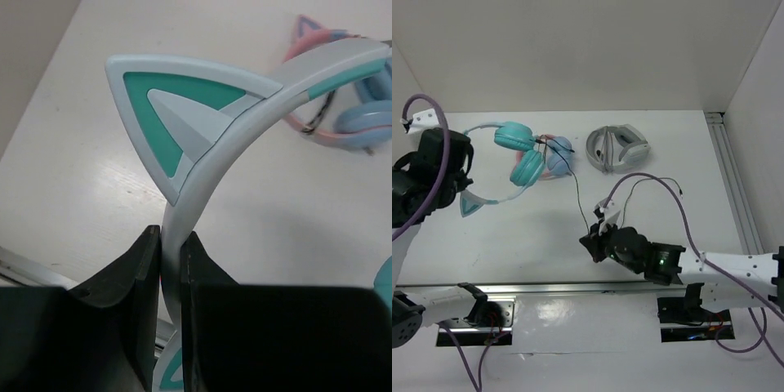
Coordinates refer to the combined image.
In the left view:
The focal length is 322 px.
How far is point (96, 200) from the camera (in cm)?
51.1
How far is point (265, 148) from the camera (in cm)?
52.3
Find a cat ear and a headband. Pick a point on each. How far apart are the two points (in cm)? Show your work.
Cat ear: at (168, 106), depth ~ 10.0 cm
Headband: at (250, 122), depth ~ 10.1 cm
Difference in the image plane ~ 2.6 cm
Depth difference = 10.1 - 10.0 = 0.1 cm
Total distance = sqrt(difference in the image plane**2 + depth difference**2) = sqrt(2.6**2 + 0.1**2) = 2.6 cm
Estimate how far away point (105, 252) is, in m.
0.503
